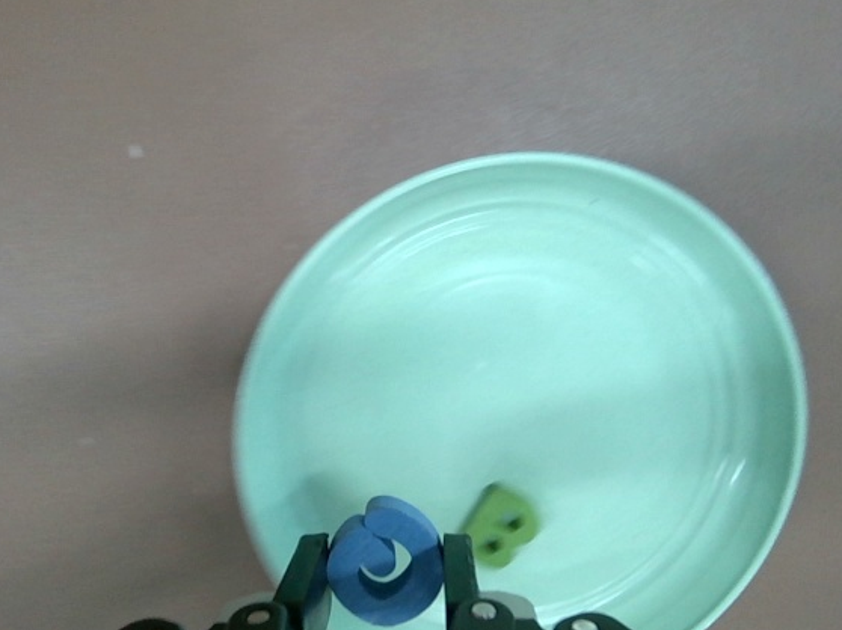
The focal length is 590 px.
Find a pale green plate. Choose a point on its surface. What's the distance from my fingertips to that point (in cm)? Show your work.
Where the fingertips would meet: pixel (384, 565), depth ≈ 16.4 cm
Pale green plate: pixel (542, 324), depth ≈ 21.7 cm
Ahead = object depth - fingertip depth = 21.7 - 16.4 = 5.3 cm
Right of the fingertips ≈ 5.5 cm
Down from the fingertips ≈ -7.0 cm
Straight-line distance = sqrt(ahead^2 + right^2 + down^2) = sqrt(5.3^2 + 5.5^2 + (-7.0)^2) = 10.4 cm
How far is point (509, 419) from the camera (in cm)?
22.2
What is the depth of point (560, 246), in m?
0.210
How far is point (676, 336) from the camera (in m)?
0.217
